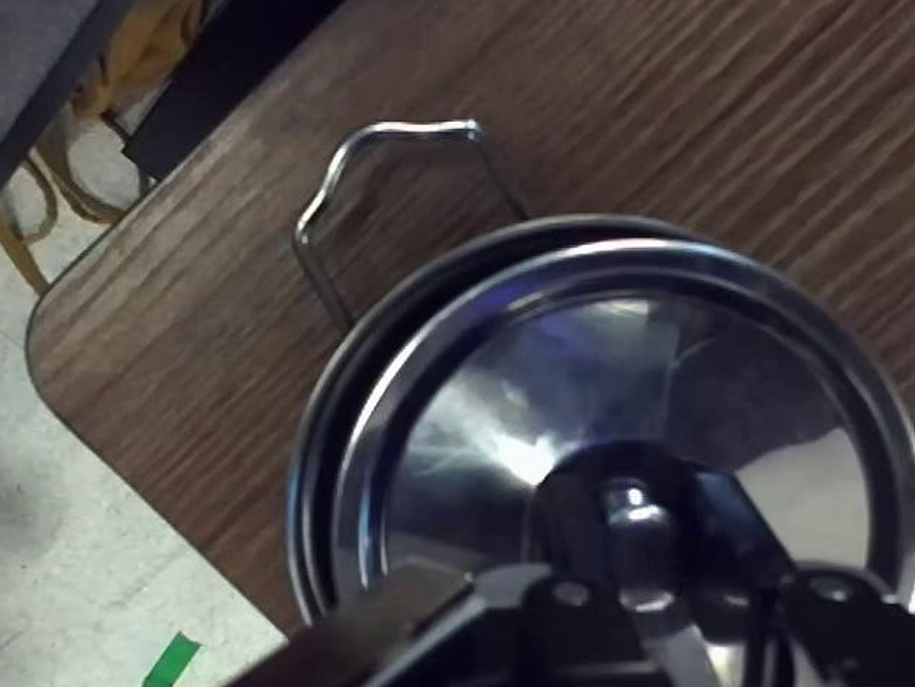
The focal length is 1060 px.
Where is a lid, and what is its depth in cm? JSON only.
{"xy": [630, 339], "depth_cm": 17.6}
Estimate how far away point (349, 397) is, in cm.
17.7
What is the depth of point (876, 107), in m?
0.192
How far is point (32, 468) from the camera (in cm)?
89.1
